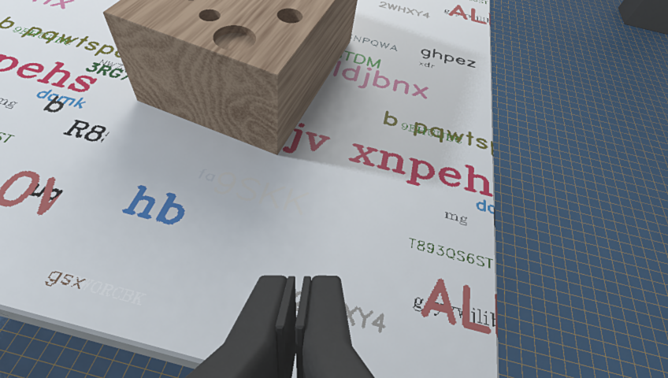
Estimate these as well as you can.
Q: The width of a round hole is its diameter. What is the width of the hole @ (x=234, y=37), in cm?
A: 2.6
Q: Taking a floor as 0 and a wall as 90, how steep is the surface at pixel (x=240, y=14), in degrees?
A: 0
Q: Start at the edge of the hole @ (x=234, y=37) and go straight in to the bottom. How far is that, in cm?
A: 0.5
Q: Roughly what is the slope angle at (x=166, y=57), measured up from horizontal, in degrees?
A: 90
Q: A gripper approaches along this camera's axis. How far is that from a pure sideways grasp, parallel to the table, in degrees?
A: 55
